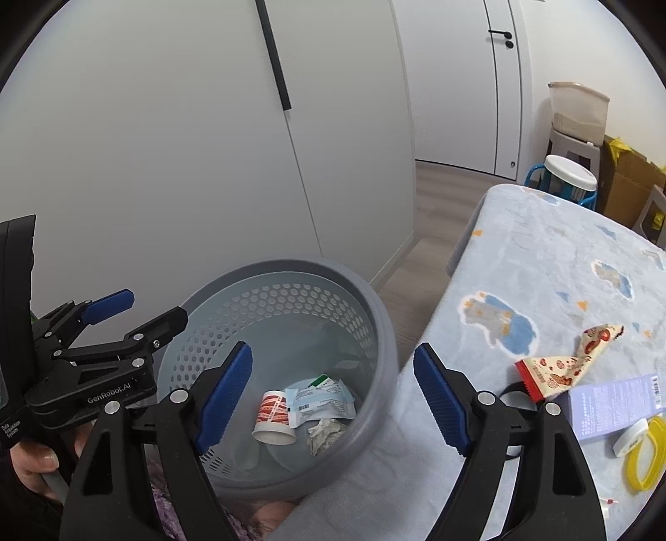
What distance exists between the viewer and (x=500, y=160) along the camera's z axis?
1282 millimetres

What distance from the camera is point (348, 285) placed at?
0.257 metres

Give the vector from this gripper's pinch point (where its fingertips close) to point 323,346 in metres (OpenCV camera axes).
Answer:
(-0.017, 0.066, 0.251)

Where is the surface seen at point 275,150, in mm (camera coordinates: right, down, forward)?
(-101, -222, 396)

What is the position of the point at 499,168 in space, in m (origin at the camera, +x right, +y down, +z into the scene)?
(1.104, -0.735, 1.321)

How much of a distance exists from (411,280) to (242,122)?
0.740 metres

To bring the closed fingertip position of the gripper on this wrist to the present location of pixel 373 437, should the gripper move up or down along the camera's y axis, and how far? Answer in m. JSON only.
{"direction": "down", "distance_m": 0.073}

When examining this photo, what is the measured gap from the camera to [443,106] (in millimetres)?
1290

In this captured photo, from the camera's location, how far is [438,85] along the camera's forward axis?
1.193m

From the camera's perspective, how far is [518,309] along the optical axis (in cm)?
20.6

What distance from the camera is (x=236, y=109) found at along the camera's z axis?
308 millimetres

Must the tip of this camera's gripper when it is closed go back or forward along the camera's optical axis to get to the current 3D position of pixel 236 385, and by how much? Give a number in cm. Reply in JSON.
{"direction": "back", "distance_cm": 3.7}

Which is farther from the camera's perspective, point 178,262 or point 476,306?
point 178,262

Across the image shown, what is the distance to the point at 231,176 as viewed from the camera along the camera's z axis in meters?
0.354

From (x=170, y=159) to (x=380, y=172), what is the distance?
0.551 m

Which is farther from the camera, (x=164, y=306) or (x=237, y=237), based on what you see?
(x=237, y=237)

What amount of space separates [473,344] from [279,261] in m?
0.231

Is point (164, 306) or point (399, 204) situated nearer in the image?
point (164, 306)

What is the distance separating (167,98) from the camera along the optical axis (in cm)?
22.1

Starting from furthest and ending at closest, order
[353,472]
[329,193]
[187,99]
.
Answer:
[329,193]
[187,99]
[353,472]

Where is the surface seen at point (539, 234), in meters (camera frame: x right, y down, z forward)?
(0.297, -0.064, 0.276)

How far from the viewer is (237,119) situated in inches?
12.53

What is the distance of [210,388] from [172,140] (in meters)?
0.338

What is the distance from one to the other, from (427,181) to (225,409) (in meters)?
1.639

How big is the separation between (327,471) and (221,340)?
255 millimetres

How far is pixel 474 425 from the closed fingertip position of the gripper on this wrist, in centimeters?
8.0

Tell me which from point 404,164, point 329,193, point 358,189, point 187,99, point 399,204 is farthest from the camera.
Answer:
point 399,204
